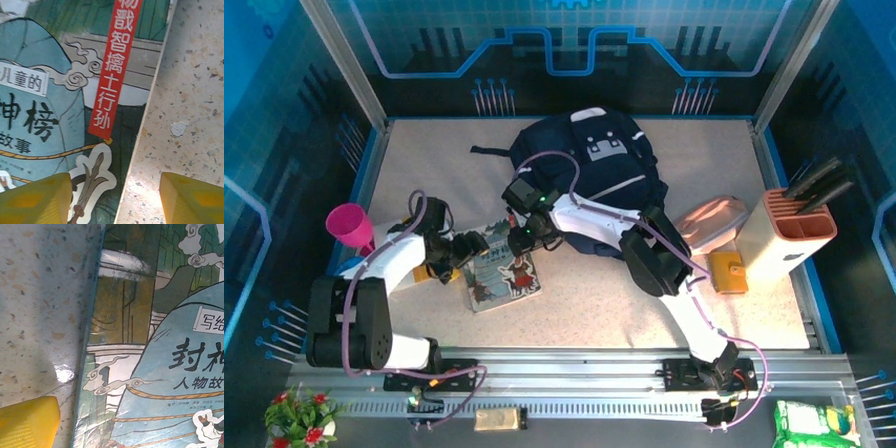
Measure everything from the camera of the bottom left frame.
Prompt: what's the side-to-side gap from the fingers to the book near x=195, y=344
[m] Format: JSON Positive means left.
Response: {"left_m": -0.03}

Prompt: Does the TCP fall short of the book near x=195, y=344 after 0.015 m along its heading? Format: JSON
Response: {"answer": true}

